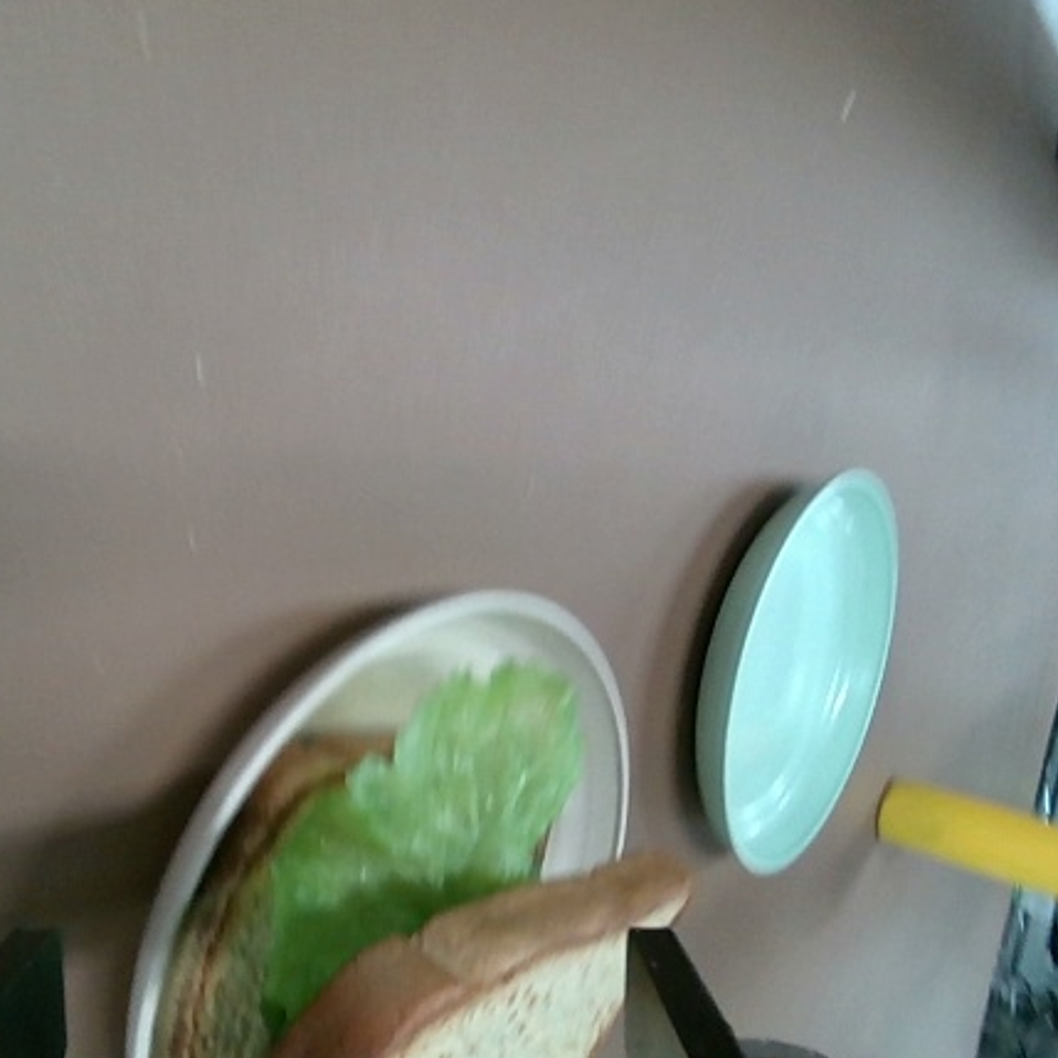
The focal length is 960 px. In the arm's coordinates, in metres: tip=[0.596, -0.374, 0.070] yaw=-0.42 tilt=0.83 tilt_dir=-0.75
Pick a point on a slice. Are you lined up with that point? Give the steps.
Slice: at (440, 1056)
Where the gripper would land if it went straight down: (99, 781)
Error right in the picture ≈ 0.029 m
Error up in the picture ≈ -0.048 m
Picture right, in the arm's axes = (cos(yaw), sin(yaw)) = (cos(-0.42), sin(-0.42)) = (0.913, -0.408)
Picture up, in the arm's axes = (-sin(yaw), cos(yaw)) = (0.408, 0.913)
Move = error right * picture right + error up * picture up = 0.029 * (0.913, -0.408) + (-0.048) * (0.408, 0.913) = (0.007, -0.056) m
Goal = tip + move = (0.596, -0.374) + (0.007, -0.056) = (0.603, -0.430) m
Distance to move = sqrt(0.007^2 + (-0.056)^2) = 0.056 m
Lined up (within 0.02 m)? 0.056 >= 0.02, so no
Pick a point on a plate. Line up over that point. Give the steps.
Plate: at (797, 652)
Where the gripper would land if it went straight down: (99, 781)
Error right in the picture ≈ 0.388 m
Error up in the picture ≈ -0.087 m (measured in the arm's xy plane; from this camera angle, the point appears above the landing spot)
Picture right, in the arm's axes = (cos(yaw), sin(yaw)) = (cos(-0.42), sin(-0.42)) = (0.913, -0.408)
Picture up, in the arm's axes = (-sin(yaw), cos(yaw)) = (0.408, 0.913)
Move = error right * picture right + error up * picture up = 0.388 * (0.913, -0.408) + (-0.087) * (0.408, 0.913) = (0.319, -0.238) m
Goal = tip + move = (0.596, -0.374) + (0.319, -0.238) = (0.915, -0.612) m
Distance to move = sqrt(0.319^2 + (-0.238)^2) = 0.398 m
Lined up before moving (within 0.02 m)? 0.398 >= 0.02, so no
